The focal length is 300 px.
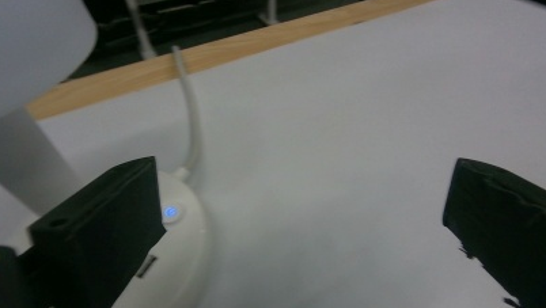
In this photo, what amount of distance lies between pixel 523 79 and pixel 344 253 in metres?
0.310

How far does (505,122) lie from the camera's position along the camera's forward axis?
0.928 feet

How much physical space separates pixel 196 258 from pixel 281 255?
0.191ft

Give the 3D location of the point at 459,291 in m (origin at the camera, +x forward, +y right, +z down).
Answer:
(0.179, 0.115, 0.085)

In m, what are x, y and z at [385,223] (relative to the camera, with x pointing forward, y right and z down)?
(0.211, 0.081, 0.050)

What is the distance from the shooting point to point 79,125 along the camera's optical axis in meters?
0.285

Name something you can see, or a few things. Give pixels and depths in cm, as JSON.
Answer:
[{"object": "small lit blue button", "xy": [170, 213], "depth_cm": 18.3}]

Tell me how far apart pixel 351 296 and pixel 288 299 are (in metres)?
0.038

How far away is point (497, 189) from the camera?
7.0cm

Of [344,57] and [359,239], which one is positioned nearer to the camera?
[359,239]

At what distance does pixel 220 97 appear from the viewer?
0.313m

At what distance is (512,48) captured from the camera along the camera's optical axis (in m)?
0.378

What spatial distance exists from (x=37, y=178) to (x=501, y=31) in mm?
536

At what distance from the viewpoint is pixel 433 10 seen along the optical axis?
458 mm

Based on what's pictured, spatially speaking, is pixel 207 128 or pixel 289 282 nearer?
pixel 289 282

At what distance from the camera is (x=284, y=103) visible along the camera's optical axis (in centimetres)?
30.5

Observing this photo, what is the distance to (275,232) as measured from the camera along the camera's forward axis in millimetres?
207
